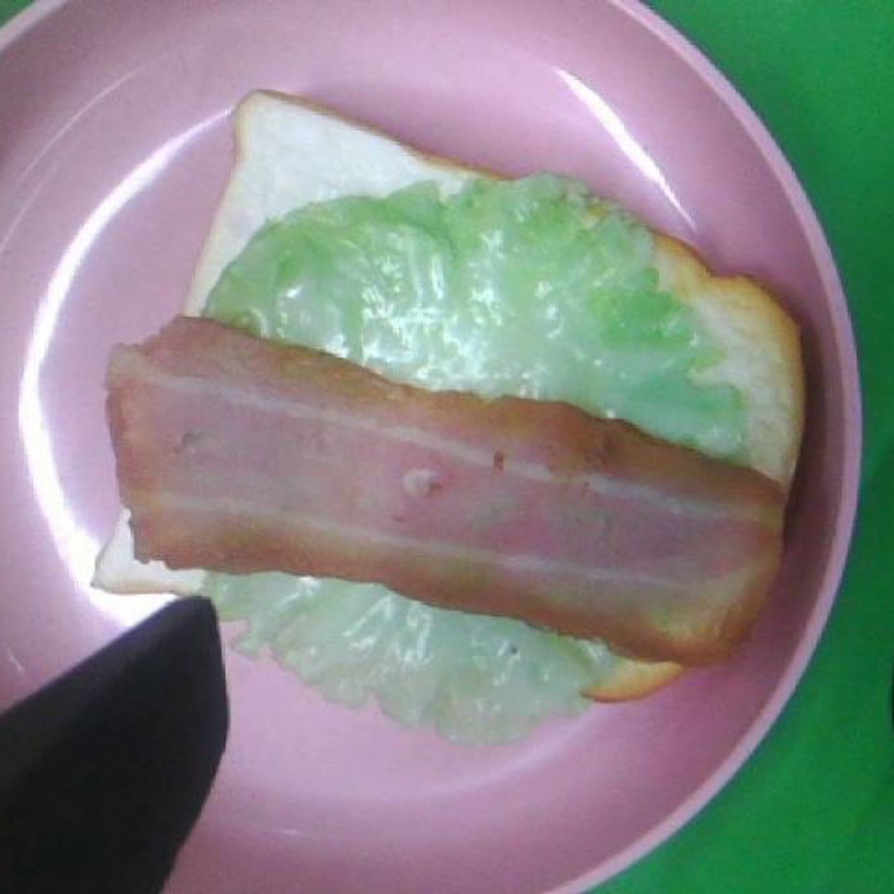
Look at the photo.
Input: Any idea how wide the bacon is, in inches?
Output: 1.6 inches.
Input: The bacon — how long is it, in inches?
Output: 5.2 inches.
Input: Work out how far the bacon is from the camera's viewpoint. In inches, please.
Output: 7.1 inches.
